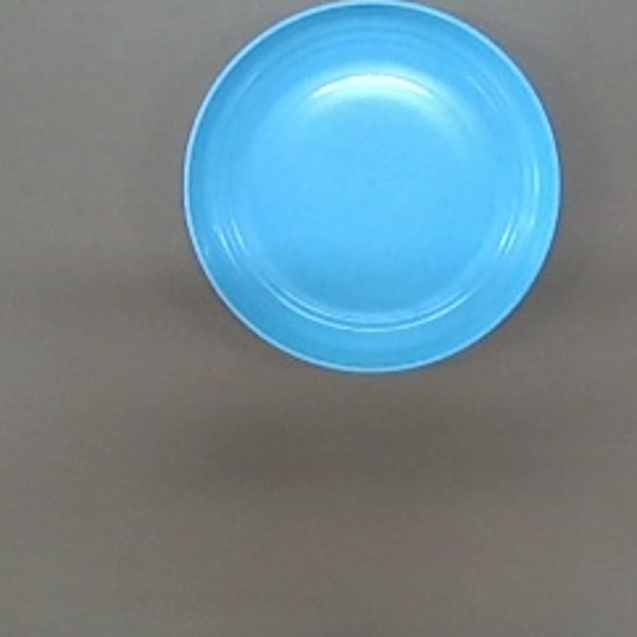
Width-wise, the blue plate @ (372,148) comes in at 7.7 inches.
